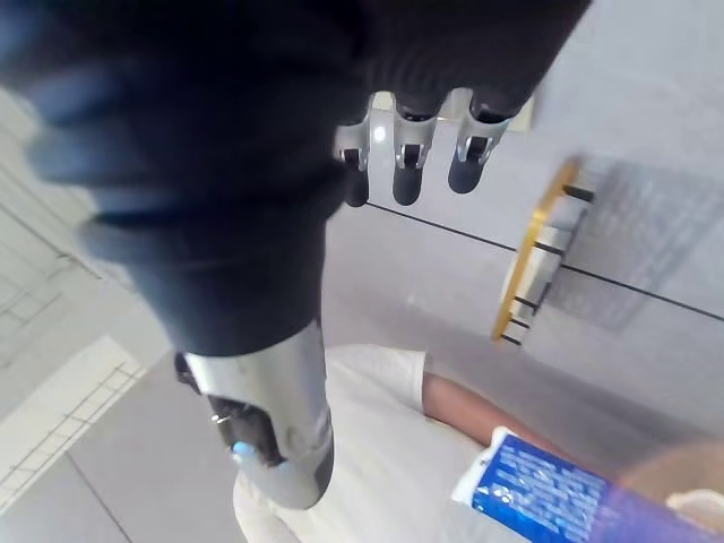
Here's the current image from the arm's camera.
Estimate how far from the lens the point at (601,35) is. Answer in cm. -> 29.3 centimeters.
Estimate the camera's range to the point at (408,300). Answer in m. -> 0.780 meters.
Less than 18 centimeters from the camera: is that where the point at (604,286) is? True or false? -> False.
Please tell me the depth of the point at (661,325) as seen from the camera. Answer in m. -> 0.429 meters.
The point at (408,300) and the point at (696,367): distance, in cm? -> 47.5 centimeters.
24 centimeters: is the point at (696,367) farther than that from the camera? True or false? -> True.
